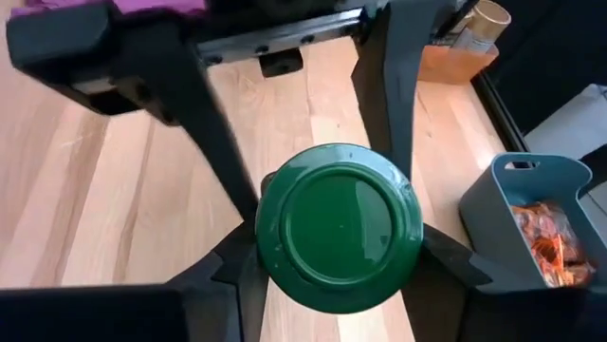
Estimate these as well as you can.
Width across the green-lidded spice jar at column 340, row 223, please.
0.04 m

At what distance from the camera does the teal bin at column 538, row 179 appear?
0.37 m

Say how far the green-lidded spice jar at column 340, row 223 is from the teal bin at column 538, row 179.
0.41 m

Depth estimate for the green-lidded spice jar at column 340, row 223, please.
0.08 m

